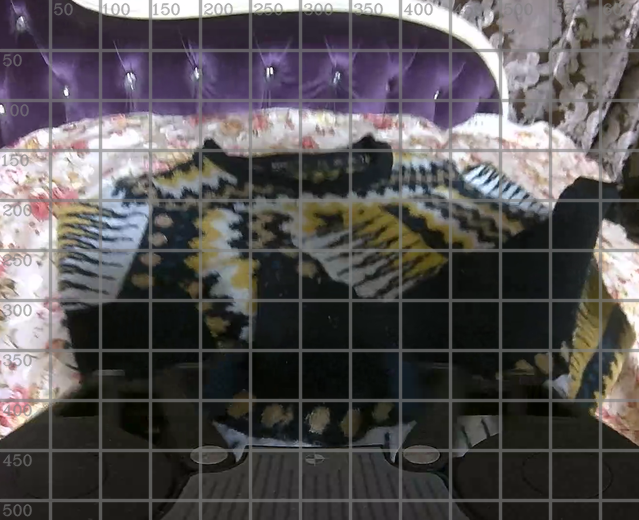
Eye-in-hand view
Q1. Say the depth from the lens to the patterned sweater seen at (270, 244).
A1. 21.0 cm.

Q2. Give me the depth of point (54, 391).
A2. 12.5 cm.

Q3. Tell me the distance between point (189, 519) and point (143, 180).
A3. 25.8 cm.

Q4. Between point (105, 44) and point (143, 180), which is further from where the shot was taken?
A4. Point (105, 44).

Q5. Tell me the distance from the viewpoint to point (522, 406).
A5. 7.4 cm.

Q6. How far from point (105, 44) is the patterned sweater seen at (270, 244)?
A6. 36.1 cm.

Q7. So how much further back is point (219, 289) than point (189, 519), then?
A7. 13.1 cm.

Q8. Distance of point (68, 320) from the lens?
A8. 13.3 cm.

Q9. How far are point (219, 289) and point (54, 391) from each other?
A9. 9.9 cm.

